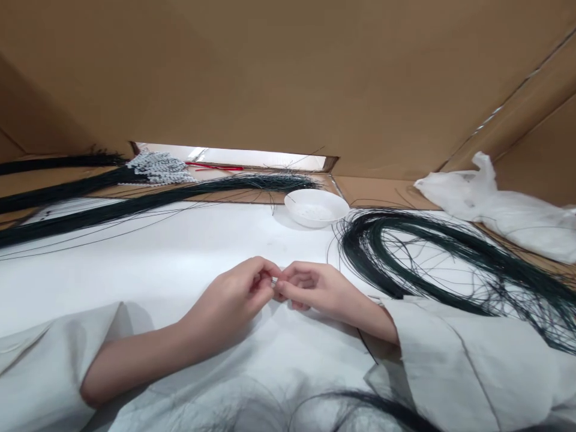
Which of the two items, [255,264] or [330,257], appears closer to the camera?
[255,264]

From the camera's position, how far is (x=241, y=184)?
0.420m

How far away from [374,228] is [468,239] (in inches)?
7.55

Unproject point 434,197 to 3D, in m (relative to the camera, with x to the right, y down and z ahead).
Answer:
(0.360, -0.060, 0.465)

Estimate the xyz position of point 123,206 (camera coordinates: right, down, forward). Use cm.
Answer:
(-28.7, -2.3, 33.1)

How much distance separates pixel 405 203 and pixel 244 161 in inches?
17.29

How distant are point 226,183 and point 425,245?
1.388ft

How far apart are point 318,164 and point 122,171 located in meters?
0.491

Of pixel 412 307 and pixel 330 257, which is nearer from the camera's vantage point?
pixel 412 307

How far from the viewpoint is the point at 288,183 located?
1.446 ft

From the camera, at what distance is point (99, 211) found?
0.315 metres

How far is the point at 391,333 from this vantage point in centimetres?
16.7

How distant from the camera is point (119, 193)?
0.366 m

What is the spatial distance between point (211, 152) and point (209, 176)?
0.189 meters

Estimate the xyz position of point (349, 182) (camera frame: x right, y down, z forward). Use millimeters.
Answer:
(166, -121, 511)

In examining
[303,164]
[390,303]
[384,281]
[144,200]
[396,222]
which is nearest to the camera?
[390,303]

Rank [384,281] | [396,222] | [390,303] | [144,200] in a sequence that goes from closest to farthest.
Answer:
[390,303] < [384,281] < [144,200] < [396,222]

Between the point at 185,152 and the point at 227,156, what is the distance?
0.120 metres

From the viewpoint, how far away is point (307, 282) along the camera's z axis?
23.1 cm

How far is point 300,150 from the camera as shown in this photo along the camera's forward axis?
483 millimetres

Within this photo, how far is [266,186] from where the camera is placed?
1.352 feet

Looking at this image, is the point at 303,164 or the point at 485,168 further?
the point at 303,164

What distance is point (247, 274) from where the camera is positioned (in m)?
0.181
